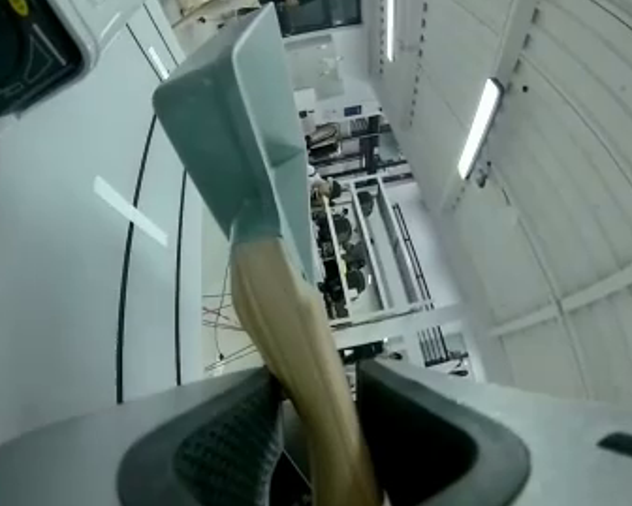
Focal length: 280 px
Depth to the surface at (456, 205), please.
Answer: approx. 12.4 feet
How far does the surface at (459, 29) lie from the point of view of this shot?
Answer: approx. 7.8 feet
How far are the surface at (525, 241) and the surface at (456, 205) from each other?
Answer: approx. 4.9 feet
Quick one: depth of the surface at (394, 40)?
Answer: approx. 11.7 feet
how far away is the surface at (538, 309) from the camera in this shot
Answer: approx. 7.6 feet
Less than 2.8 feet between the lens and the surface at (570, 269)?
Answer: no
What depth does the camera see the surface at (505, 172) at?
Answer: approx. 8.3 feet
